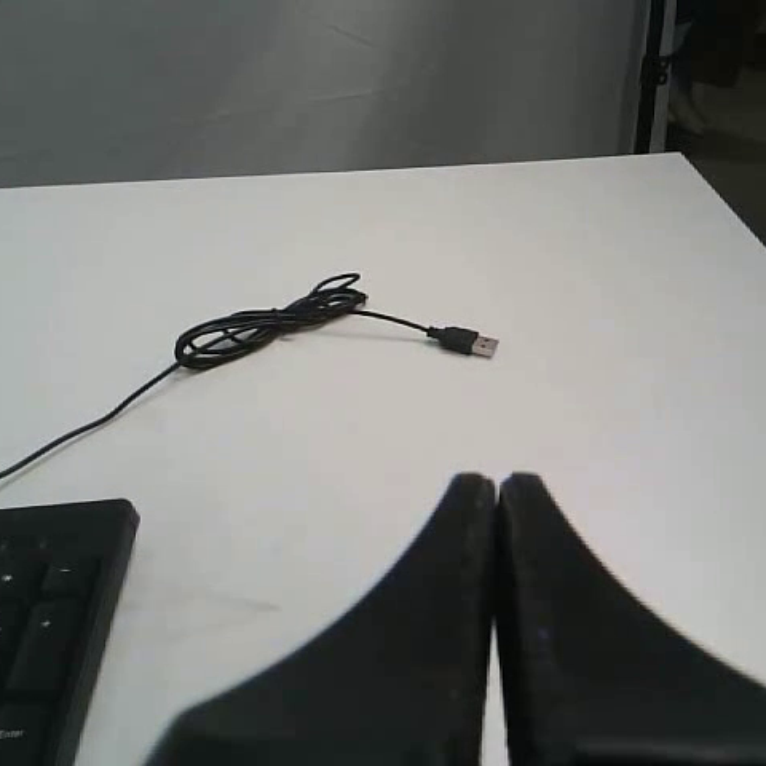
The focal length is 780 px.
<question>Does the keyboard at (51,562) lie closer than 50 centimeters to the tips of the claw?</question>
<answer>yes</answer>
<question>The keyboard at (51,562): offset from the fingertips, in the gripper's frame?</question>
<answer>16.6 centimeters to the left / 10.8 centimeters down / 15.7 centimeters forward</answer>
